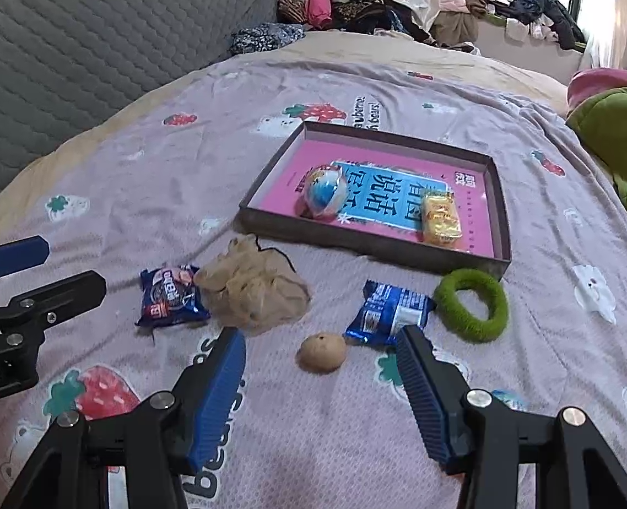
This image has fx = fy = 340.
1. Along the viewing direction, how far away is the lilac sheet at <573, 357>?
24.0 centimetres.
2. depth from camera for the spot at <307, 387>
24.0 centimetres.
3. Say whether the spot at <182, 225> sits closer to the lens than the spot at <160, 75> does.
Yep.
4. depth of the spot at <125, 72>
70.9 centimetres.
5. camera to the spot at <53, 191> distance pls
41.4 centimetres.
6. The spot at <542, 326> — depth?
27.2 centimetres.
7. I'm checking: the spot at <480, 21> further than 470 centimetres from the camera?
Nope.
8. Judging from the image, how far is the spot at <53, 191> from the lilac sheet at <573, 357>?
71.1 centimetres.
